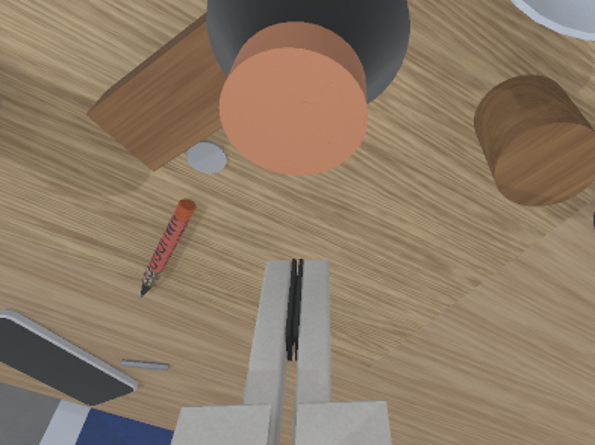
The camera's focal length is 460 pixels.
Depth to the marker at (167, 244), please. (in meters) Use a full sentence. Relative to the camera, the marker at (167, 244) sits at a depth of 0.324 m.
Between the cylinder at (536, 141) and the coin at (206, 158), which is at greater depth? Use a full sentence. When the cylinder at (536, 141) and the coin at (206, 158) are compared by camera distance, the farther is the coin.
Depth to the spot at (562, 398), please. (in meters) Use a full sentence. As far as I can tell, the spot at (562, 398) is 0.459 m from the camera.
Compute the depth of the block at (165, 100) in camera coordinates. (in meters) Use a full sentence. The camera is separated from the block at (165, 100) by 0.227 m.
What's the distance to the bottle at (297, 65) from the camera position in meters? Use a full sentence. The distance between the lens and the bottle at (297, 65) is 0.083 m.
